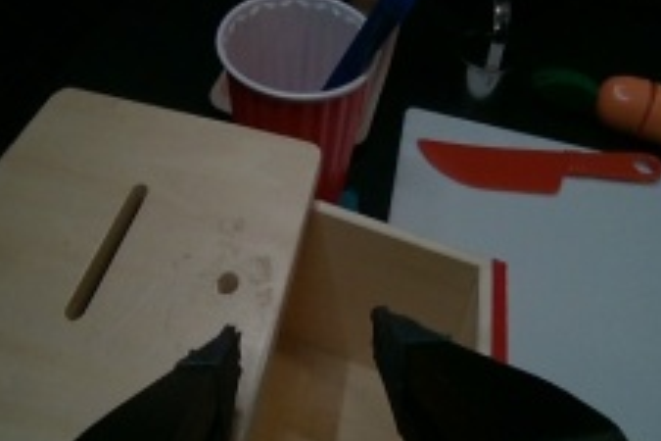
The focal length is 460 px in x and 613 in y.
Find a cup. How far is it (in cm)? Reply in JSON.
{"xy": [280, 51], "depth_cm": 29.9}
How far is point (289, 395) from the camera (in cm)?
24.6
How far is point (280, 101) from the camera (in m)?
0.230
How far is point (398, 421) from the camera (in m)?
0.130
